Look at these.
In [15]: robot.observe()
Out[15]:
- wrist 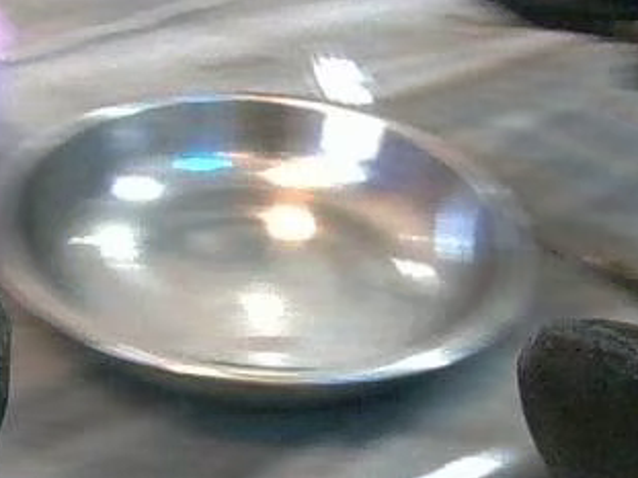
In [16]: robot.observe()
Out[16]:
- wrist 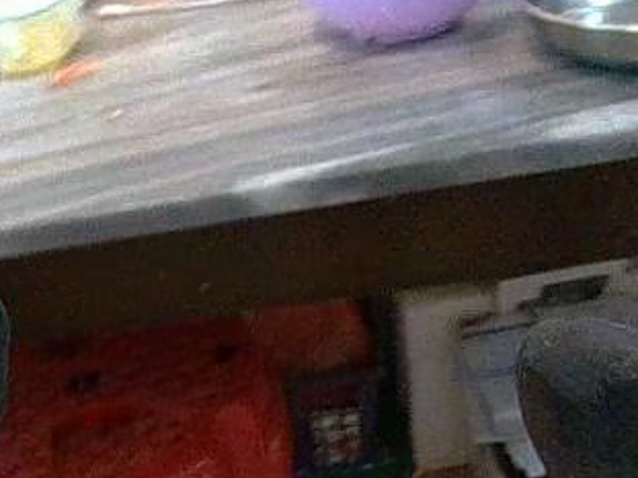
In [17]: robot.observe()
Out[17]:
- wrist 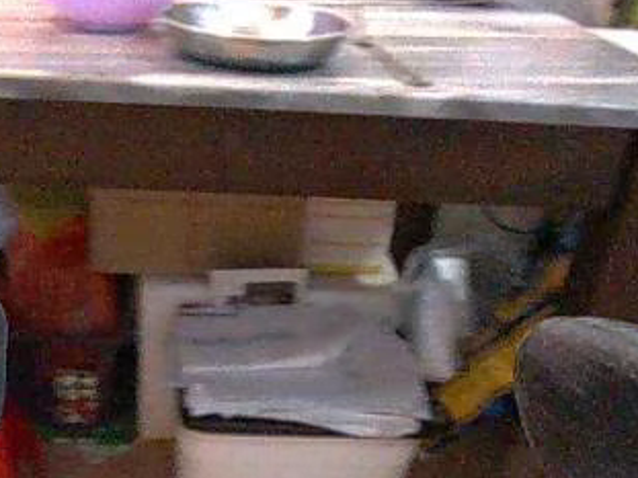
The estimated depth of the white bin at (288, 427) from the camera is 99cm.
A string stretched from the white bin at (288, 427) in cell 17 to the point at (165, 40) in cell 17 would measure 50cm.
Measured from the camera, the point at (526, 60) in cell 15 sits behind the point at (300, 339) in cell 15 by 22cm.
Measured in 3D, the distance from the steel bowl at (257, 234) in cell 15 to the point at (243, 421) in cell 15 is 8cm.
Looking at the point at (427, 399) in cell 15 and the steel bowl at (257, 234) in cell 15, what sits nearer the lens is the point at (427, 399) in cell 15.
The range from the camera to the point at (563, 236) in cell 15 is 30cm.
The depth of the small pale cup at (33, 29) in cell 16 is 53cm.
